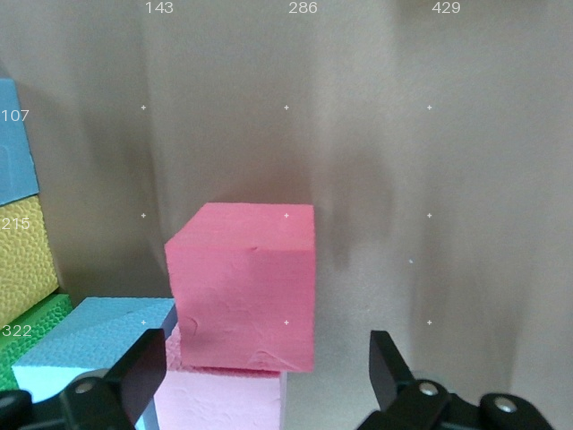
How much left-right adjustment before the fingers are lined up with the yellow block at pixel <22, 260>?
13.6 centimeters left.

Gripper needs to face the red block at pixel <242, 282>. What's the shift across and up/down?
0.8 centimeters left, 4.0 centimeters up.

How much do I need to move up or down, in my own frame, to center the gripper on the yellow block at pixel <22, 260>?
3.7 centimeters up.

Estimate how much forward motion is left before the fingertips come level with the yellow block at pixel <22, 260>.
2.7 centimeters.

